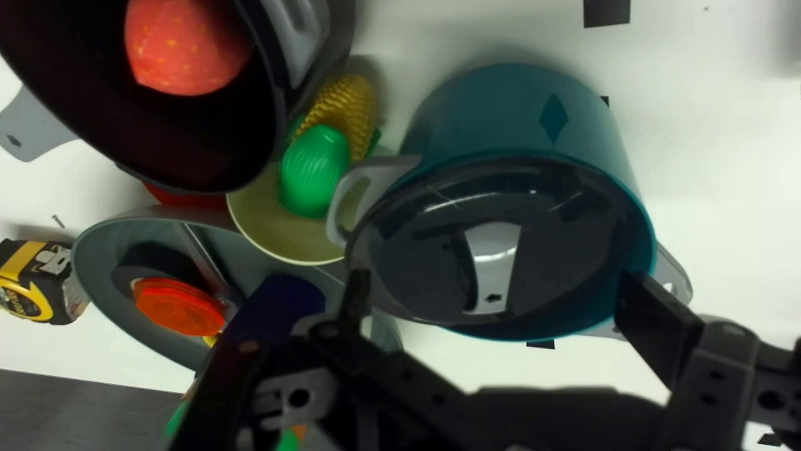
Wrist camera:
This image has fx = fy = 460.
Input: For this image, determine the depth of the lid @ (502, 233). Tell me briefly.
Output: The distance between the lens and the lid @ (502, 233) is 16.1 cm.
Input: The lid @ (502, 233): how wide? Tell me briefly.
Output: The lid @ (502, 233) has a width of 10.8 cm.
